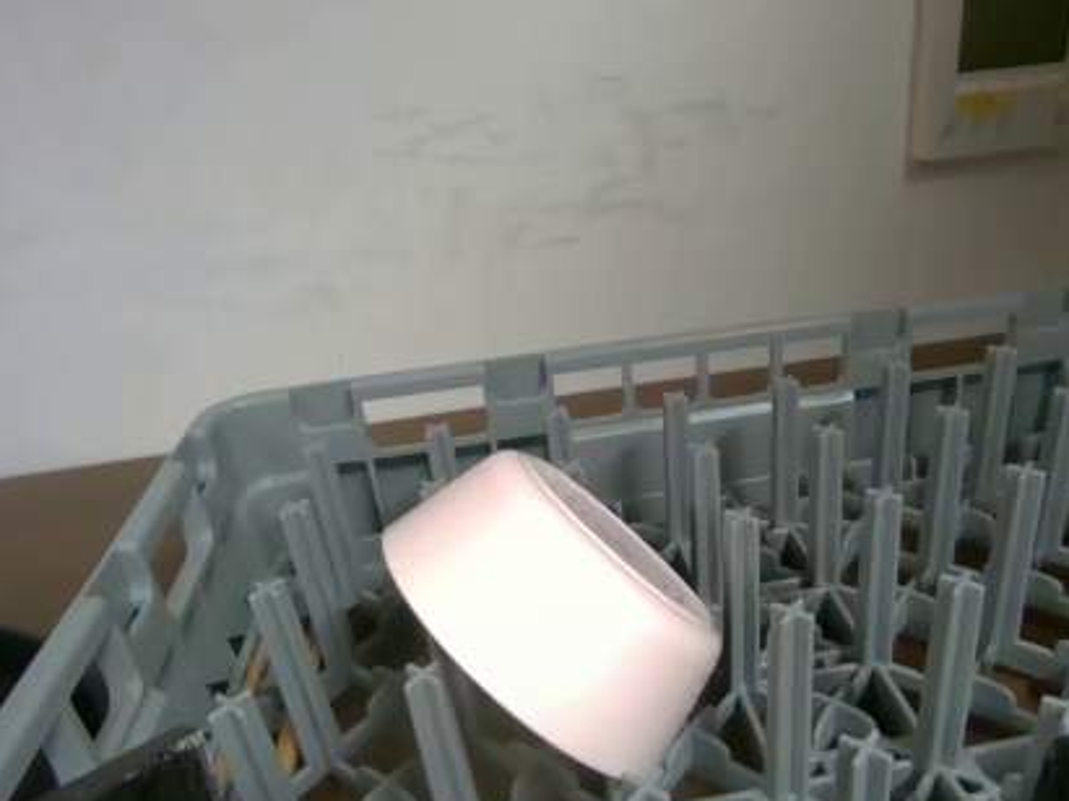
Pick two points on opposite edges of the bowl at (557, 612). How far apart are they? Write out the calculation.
Actual size ≈ 10.6 cm
Edges: (438, 491), (677, 730)
Size in pixels = √((677 − 438)² + (730 − 491)²) = 338 px
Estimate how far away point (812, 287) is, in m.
0.65
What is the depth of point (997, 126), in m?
0.61
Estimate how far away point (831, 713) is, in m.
0.31
